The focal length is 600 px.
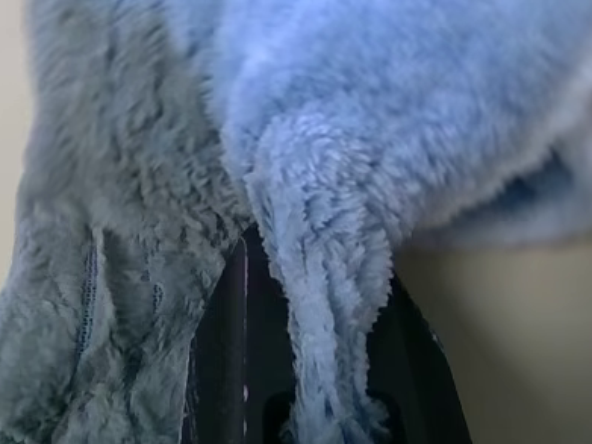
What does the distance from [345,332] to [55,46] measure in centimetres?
8.3

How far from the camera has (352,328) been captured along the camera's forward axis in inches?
3.26

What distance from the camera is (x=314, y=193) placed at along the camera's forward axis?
0.088m

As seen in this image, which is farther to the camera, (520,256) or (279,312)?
(520,256)

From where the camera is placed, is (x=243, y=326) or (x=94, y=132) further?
(x=94, y=132)

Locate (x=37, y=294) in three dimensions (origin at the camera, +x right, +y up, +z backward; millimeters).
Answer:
(-51, -14, -115)

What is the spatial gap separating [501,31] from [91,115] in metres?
0.078

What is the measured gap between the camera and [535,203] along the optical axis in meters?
0.117

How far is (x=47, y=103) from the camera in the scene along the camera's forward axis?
11.7 cm

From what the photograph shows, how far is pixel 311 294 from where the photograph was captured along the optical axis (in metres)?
0.084

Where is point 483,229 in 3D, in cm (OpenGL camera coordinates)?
(3.8, -0.1, -12.3)

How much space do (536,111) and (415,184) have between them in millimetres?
24

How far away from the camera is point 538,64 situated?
0.096 meters

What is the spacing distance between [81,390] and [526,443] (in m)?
0.086

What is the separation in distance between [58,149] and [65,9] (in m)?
0.028

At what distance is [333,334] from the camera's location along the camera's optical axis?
8.1cm

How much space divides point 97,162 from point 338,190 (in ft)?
0.184

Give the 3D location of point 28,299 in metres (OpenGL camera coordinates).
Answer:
(-0.053, -0.015, -0.114)

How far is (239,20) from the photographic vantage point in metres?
0.108

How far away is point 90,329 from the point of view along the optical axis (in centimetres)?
11.7

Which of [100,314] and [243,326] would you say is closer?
[243,326]
